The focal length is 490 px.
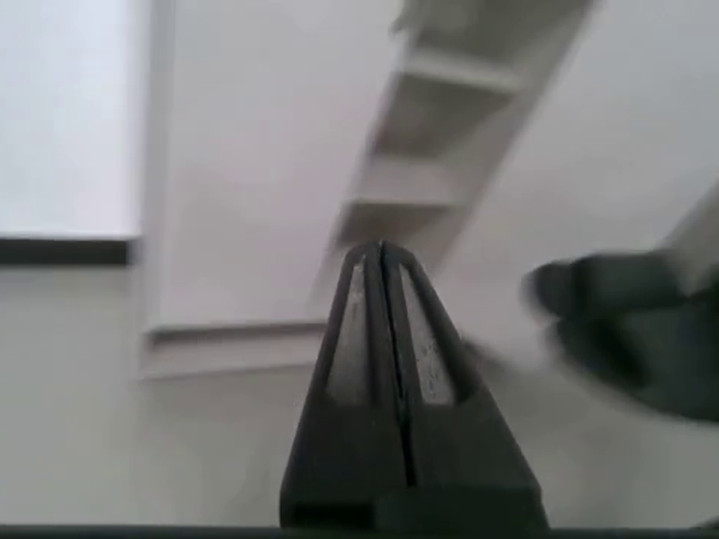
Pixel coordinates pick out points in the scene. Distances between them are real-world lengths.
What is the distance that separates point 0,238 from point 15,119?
9.15 inches

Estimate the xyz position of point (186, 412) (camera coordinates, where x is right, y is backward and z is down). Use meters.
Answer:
(-0.284, -0.768, 0.233)

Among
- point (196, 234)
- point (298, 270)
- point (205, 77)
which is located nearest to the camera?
point (205, 77)

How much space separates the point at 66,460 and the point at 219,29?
24.28 inches

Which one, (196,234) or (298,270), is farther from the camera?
(298,270)

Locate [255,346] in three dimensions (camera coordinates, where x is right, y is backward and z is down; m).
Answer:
(-0.193, -0.874, 0.141)

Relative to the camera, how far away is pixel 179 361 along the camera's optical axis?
0.808m

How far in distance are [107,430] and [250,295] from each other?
0.298m

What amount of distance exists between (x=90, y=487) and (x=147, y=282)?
1.005 feet

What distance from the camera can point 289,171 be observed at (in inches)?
23.01

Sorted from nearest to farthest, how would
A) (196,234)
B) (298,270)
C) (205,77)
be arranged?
(205,77)
(196,234)
(298,270)

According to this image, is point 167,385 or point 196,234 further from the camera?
point 167,385

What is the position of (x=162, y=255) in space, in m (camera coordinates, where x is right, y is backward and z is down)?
(-0.256, -0.611, -0.018)

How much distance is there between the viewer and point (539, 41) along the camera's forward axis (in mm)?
639

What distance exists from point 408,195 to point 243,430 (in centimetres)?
46.2

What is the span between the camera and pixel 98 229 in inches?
34.07

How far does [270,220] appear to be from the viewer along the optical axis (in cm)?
63.4

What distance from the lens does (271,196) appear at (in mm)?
604

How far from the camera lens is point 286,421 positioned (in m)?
0.817

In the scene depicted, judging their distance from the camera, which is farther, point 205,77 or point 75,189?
point 75,189

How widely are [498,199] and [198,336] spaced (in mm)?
548

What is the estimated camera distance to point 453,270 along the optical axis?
0.825m

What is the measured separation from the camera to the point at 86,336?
0.786 meters
